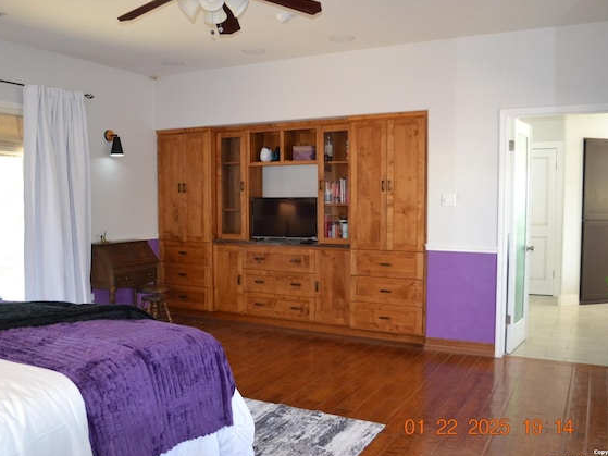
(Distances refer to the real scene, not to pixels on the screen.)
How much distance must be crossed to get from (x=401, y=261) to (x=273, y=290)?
4.61ft

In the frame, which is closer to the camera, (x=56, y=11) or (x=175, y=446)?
(x=175, y=446)

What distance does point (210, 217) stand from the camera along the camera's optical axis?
598 centimetres

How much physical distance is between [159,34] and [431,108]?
2.41 meters

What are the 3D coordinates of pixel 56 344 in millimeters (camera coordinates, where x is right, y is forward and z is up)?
(-1095, 2405, -514)

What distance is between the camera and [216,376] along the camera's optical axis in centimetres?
266

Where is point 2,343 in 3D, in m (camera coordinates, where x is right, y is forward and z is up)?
(-1.34, 2.42, -0.51)

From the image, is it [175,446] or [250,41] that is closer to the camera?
[175,446]

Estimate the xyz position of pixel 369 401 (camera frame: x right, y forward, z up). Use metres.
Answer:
(0.43, 3.66, -1.15)

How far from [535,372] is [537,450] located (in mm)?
1426

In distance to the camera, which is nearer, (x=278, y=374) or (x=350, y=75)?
(x=278, y=374)

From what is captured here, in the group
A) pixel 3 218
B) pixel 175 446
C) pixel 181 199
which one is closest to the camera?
pixel 175 446

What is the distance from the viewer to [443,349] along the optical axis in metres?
4.88

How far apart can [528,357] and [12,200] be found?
4712 millimetres

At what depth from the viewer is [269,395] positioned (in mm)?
3755

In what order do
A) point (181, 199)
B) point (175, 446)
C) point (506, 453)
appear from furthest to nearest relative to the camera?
point (181, 199)
point (506, 453)
point (175, 446)

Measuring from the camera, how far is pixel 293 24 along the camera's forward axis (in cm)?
436

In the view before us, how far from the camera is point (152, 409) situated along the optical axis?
227 cm

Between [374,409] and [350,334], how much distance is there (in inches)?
72.3

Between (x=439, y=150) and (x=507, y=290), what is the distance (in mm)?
1327

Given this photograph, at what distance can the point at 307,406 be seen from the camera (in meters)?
3.55

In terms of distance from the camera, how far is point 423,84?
489 cm

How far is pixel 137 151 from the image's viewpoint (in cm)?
608
